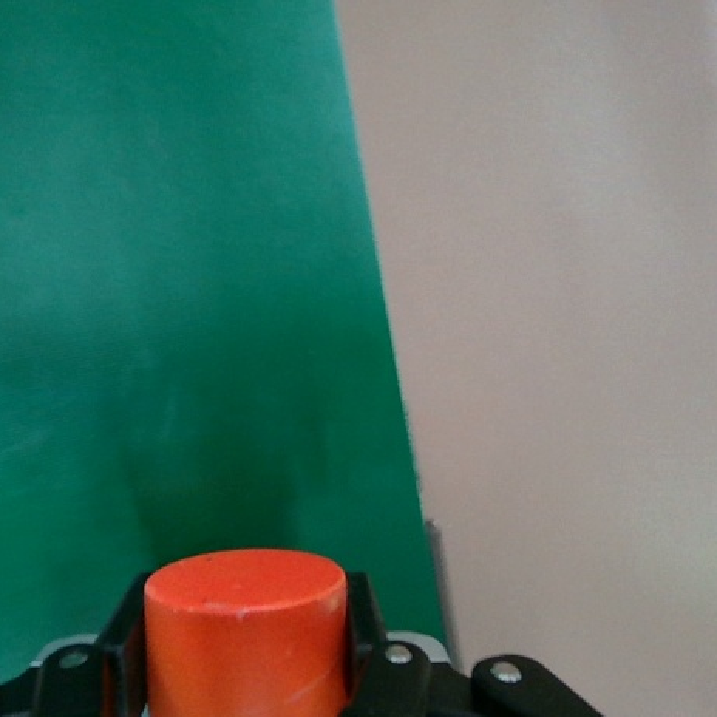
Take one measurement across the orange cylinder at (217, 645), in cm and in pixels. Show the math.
True span ≈ 4.2 cm
Endpoints: (147, 645), (345, 645)
Span in the image = 345 − 147 = 198 px
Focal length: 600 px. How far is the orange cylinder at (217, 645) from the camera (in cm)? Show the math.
Distance = focal length × true span / span in the image = 600 × 4.2 / 198 = 12.7 cm
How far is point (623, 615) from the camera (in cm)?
31.8
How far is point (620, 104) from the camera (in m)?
0.31
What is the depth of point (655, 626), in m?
0.33
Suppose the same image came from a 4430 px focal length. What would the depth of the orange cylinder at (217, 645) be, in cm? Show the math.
Distance = focal length × true span / span in the image = 4430 × 4.2 / 198 = 94.0 cm
